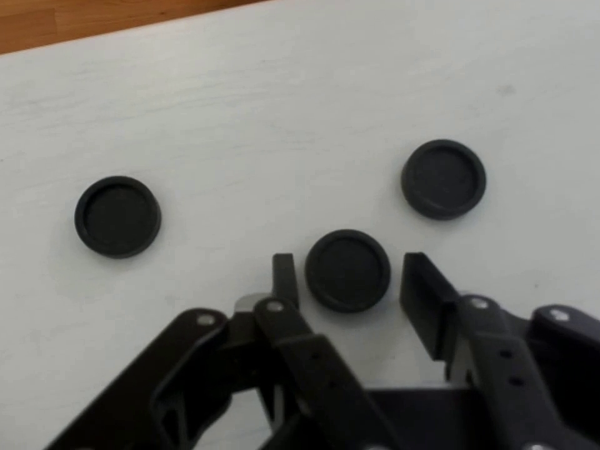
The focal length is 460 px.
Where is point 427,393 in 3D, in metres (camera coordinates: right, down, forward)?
(0.026, 0.035, 0.097)

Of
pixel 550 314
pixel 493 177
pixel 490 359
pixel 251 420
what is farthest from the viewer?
pixel 493 177

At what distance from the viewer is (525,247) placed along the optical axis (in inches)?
7.15

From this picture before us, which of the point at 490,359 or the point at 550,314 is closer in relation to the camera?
the point at 490,359

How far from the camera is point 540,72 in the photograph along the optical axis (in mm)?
199

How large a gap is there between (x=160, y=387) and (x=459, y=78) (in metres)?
0.169

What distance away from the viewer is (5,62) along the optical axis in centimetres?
18.9

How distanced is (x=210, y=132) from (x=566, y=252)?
14.6cm

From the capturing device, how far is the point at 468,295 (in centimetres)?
13.6

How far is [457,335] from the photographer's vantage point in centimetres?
11.8

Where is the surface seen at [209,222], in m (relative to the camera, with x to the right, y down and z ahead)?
(-0.036, -0.001, 0.178)

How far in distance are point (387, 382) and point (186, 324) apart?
0.282ft

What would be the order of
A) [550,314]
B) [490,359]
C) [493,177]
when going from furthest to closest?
[493,177] → [550,314] → [490,359]

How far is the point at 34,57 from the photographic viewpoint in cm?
19.0

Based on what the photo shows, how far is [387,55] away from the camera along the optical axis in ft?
0.648

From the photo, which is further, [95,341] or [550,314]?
[95,341]

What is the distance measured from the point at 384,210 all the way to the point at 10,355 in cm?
15.1

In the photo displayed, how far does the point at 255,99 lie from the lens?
0.625 ft

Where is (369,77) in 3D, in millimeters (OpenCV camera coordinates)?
(29, -62, 195)

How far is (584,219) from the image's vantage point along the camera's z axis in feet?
0.607

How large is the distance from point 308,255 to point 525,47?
12.9 cm

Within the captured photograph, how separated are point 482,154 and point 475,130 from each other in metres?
0.010
